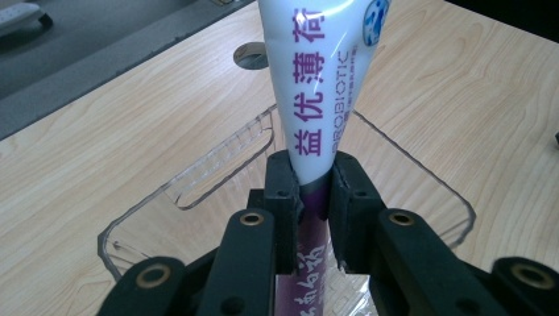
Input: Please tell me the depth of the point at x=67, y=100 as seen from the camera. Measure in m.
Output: Around 1.133 m
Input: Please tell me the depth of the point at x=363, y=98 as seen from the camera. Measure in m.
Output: Around 0.282 m
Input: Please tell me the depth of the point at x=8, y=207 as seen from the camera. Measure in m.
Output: Around 0.228 m
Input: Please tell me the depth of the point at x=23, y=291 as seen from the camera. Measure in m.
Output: Around 0.195 m
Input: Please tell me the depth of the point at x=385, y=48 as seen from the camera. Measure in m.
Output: Around 0.323 m
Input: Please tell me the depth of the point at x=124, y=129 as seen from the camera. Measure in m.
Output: Around 0.268 m
